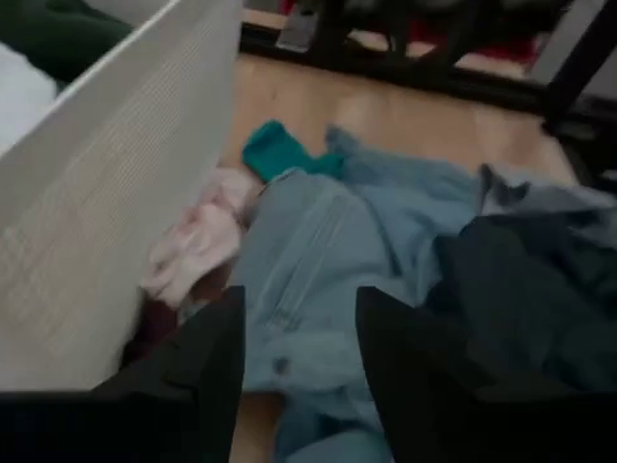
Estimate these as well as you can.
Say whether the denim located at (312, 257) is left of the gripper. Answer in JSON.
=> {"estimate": false}
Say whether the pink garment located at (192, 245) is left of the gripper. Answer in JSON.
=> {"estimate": true}
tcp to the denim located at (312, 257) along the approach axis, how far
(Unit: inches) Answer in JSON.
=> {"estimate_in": 7.3}
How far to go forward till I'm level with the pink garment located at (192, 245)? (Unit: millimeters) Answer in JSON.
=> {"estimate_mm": 195}
